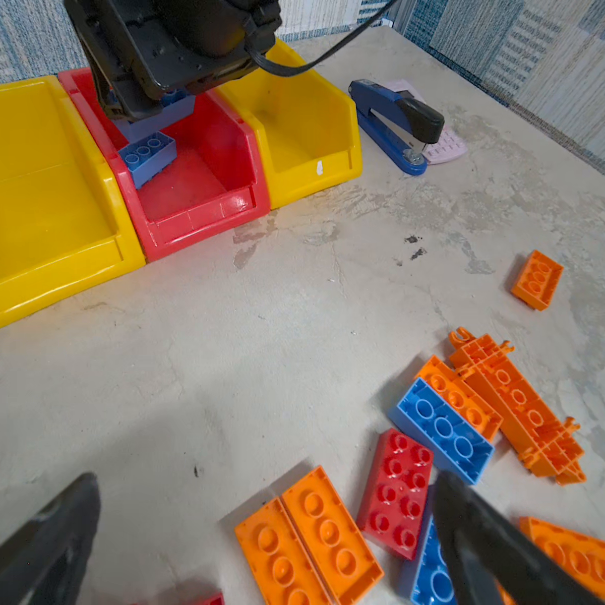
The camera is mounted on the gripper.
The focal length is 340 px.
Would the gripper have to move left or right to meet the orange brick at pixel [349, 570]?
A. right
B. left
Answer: A
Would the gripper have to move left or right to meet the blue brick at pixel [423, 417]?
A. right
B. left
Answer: A
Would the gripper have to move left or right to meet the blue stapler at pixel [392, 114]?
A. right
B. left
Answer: A
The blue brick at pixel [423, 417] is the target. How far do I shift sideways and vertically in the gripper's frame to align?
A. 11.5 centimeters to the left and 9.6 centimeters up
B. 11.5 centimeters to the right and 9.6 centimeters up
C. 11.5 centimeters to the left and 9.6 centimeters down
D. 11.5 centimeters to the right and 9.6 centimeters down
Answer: D
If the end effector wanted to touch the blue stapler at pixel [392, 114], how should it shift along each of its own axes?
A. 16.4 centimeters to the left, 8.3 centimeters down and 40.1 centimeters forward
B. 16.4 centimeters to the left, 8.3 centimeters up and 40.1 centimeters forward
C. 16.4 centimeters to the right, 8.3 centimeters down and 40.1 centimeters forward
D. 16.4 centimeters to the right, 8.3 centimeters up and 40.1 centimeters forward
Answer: D
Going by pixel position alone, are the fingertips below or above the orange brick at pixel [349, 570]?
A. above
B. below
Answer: A
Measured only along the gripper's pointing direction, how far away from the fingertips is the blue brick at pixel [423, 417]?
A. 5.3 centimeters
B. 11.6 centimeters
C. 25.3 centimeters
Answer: B
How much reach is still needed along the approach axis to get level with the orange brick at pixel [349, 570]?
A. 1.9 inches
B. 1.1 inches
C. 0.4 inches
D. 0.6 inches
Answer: A
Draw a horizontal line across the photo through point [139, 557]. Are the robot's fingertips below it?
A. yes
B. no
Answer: B
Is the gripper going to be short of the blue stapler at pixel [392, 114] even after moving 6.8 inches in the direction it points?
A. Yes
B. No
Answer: A
